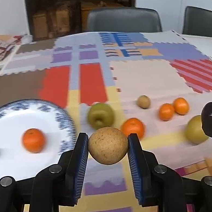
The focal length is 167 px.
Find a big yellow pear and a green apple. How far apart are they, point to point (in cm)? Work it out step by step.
Big yellow pear: at (194, 129), depth ≈ 24.4 cm
Green apple: at (101, 115), depth ≈ 26.7 cm
Offset across the image ≈ 15.6 cm
Depth offset = 26.7 − 24.4 = 2.3 cm
Distance = √(offset across the image² + depth offset²) = √(15.6² + 2.3²) = 15.8 cm
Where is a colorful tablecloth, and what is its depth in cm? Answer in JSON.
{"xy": [144, 77], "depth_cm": 42.2}
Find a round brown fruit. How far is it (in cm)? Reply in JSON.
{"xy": [108, 149], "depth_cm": 10.0}
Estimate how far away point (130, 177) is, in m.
0.222
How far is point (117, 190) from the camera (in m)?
0.207
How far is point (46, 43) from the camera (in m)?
0.624
